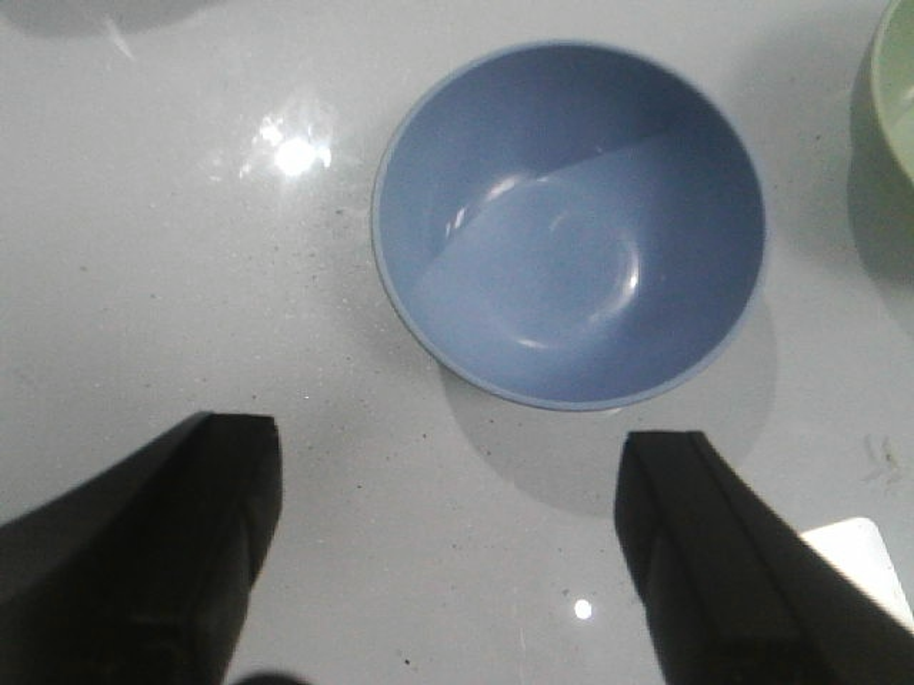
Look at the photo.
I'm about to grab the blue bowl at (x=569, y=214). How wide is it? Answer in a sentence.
In reality, the blue bowl at (x=569, y=214) is 13.2 cm wide.

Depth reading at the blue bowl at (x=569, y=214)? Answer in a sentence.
The camera sees the blue bowl at (x=569, y=214) at a depth of 29.8 cm.

